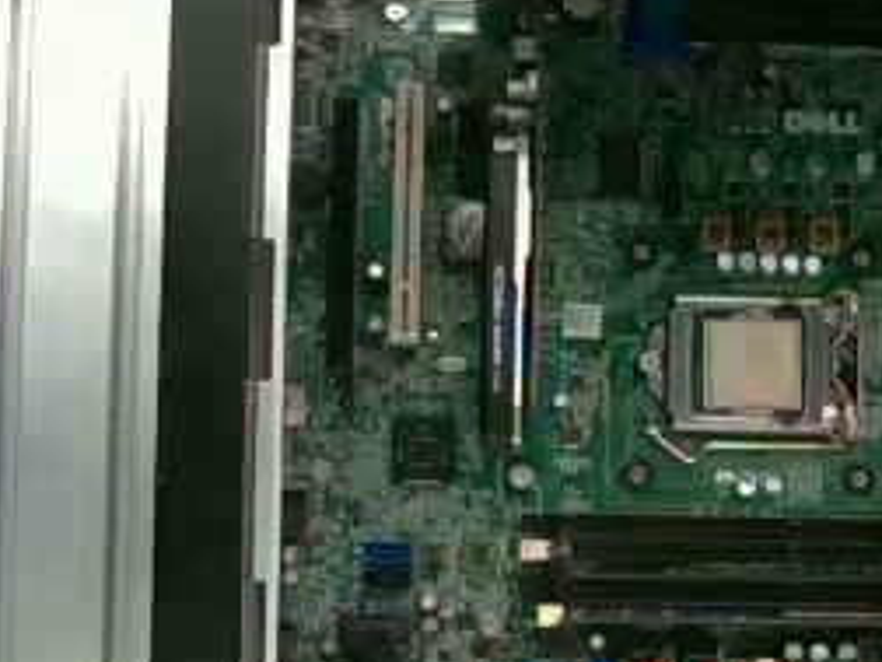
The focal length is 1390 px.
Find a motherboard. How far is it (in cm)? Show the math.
Location: (649, 320)
Opposite edges: (635, 653), (660, 55)
Size in pixels = √((660 − 635)² + (653 − 55)²) = 599 px
Real size ≈ 20.0 cm
Distance from the camera = focal length × real size / size in pixels = 1390 × 20.0 / 599 = 46.4 cm
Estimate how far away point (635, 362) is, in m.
0.46
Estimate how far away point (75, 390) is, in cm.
47.3
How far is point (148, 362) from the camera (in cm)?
47.3
